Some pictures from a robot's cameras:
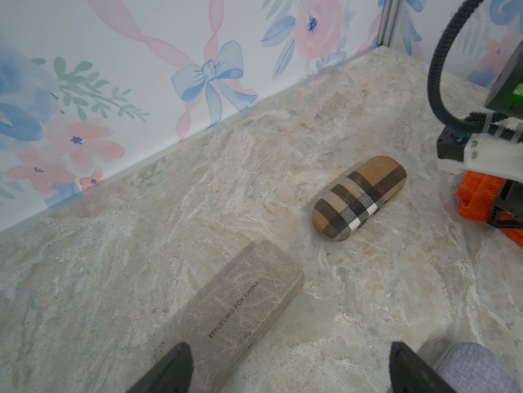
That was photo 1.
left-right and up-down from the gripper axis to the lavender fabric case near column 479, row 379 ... right 16.3 centimeters; down 12.3 centimeters
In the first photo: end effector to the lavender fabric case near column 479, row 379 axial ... 6.2 centimeters
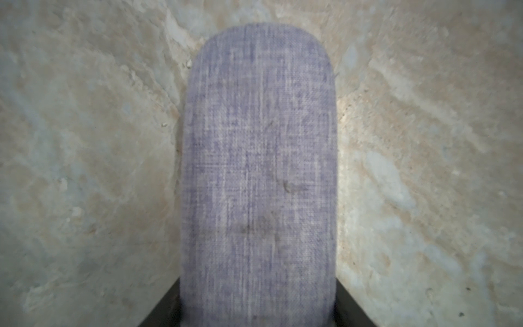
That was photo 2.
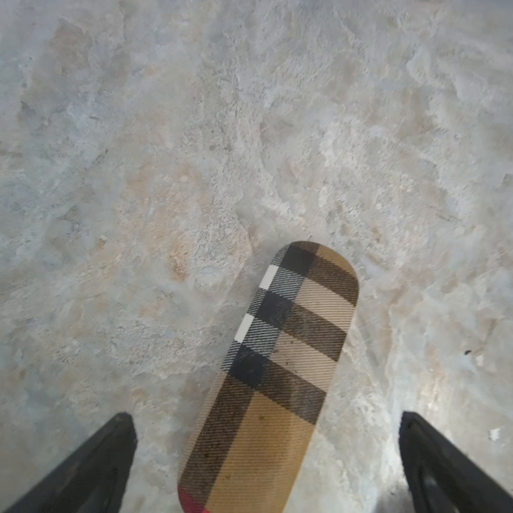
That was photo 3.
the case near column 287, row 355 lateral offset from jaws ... right 1.0 centimeters
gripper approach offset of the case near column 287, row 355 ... 6.0 centimeters
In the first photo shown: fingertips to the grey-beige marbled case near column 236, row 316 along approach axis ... 11.0 centimeters
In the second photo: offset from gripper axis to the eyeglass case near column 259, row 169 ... right 0.0 centimeters; up 5.5 centimeters
